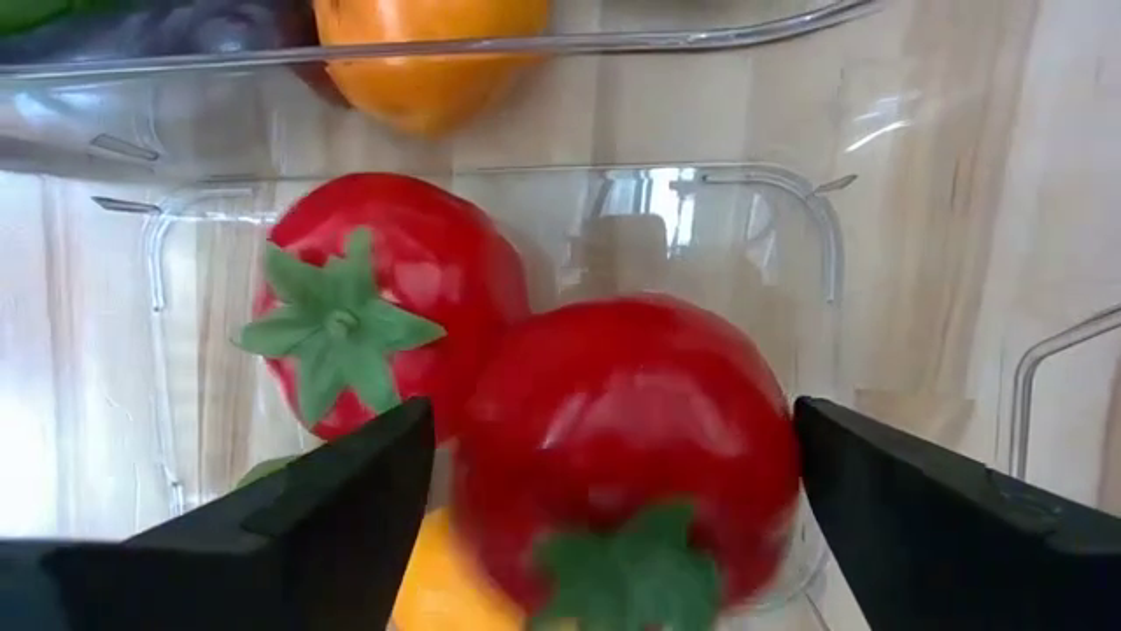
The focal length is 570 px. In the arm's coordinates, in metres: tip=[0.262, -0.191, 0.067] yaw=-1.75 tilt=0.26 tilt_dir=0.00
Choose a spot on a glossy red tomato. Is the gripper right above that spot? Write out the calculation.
Glossy red tomato: at (624, 446)
Going straight down, the gripper lands at: (618, 419)
Offset right in the image ≈ 0.000 m
Offset up in the image ≈ -0.001 m
Image right, in the arm's axes = (cos(yaw), sin(yaw)) = (cos(-1.75), sin(-1.75)) = (-0.178, -0.984)
Image up, in the arm's axes = (-sin(yaw), cos(yaw)) = (0.984, -0.178)
Move = offset right · image right + offset up · image up = 0.000 · (-0.178, -0.984) + (-0.001) · (0.984, -0.178) = (-0.001, 0.000) m
Target = tip + move = (0.262, -0.191) + (-0.001, 0.000) = (0.261, -0.191) m
Length of the move = √((-0.001)² + 0.000²) = 0.001 m
Lined up (within 0.02 m)? 0.001 < 0.02, so yes
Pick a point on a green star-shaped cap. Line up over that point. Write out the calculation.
Green star-shaped cap: at (366, 300)
Going straight down, the gripper lands at: (618, 419)
Offset right in the image ≈ -0.054 m
Offset up in the image ≈ 0.022 m
Image right, in the arm's axes = (cos(yaw), sin(yaw)) = (cos(-1.75), sin(-1.75)) = (-0.178, -0.984)
Image up, in the arm's axes = (-sin(yaw), cos(yaw)) = (0.984, -0.178)
Move = offset right · image right + offset up · image up = -0.054 · (-0.178, -0.984) + 0.022 · (0.984, -0.178) = (0.031, 0.049) m
Target = tip + move = (0.262, -0.191) + (0.031, 0.049) = (0.293, -0.142) m
Length of the move = √(0.031² + 0.049²) = 0.058 m
Lined up before moving (within 0.02 m)? 0.058 ≥ 0.02, so no
